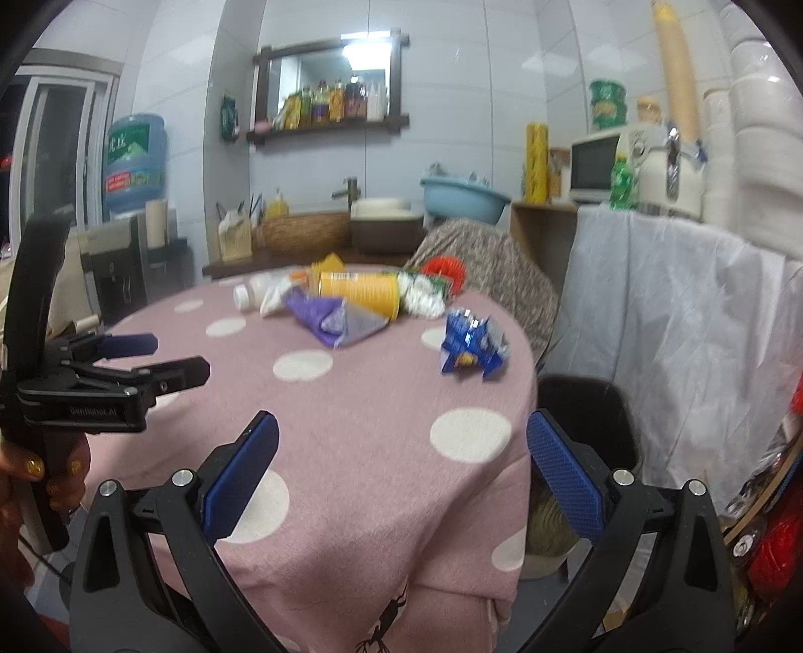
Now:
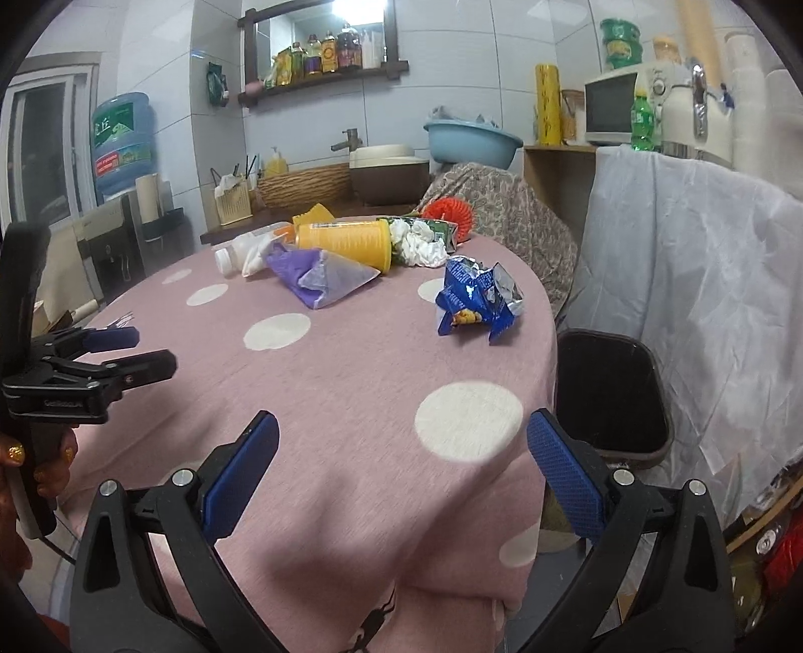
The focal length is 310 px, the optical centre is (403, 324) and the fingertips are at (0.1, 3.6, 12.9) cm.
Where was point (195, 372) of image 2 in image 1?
[227, 395]
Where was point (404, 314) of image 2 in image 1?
[411, 356]
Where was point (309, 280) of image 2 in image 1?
[331, 324]
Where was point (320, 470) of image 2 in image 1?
[360, 471]
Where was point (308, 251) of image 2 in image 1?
[330, 298]
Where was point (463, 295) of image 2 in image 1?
[464, 342]
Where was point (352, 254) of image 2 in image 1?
[366, 304]
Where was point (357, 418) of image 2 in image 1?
[383, 434]
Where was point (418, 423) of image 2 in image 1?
[432, 437]
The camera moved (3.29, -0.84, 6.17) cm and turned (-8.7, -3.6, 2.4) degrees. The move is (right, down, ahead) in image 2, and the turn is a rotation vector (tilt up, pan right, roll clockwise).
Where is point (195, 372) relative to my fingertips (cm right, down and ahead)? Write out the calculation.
In image 1: (227, 395)
Lens distortion: too large to triangulate
Depth by eye ~ 23.6 cm
Right of the camera ~ -19.1 cm
Down from the camera ~ 4.4 cm
From the fingertips = (right, down, depth) - fingertips = (-19.1, 4.4, 23.6) - (0.1, 3.6, 12.9) = (-19.2, 0.8, 10.7) cm
Between the fingers? no
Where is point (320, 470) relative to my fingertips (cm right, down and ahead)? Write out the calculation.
In image 1: (360, 471)
Lens distortion: too large to triangulate
Depth by eye ~ 15.7 cm
Right of the camera ~ -4.7 cm
Down from the camera ~ 8.2 cm
From the fingertips = (right, down, depth) - fingertips = (-4.7, 8.2, 15.7) - (0.1, 3.6, 12.9) = (-4.8, 4.6, 2.8) cm
Between the fingers? no
